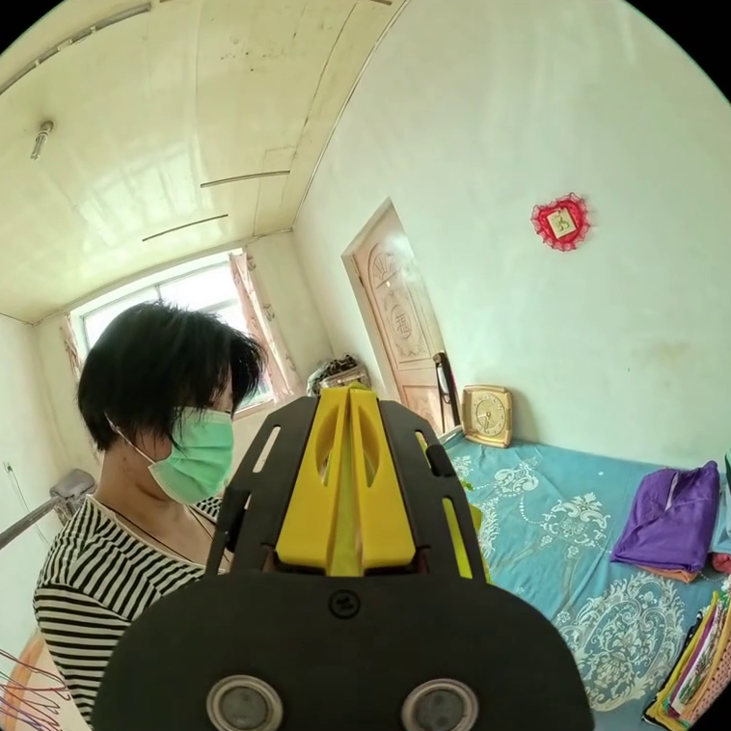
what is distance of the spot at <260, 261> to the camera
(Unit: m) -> It's 3.902 meters away.
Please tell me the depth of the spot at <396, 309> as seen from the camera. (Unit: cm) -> Its depth is about 272.0 centimeters.
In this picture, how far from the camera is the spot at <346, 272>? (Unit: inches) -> 123.2 inches from the camera.
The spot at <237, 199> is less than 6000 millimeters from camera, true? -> Yes.
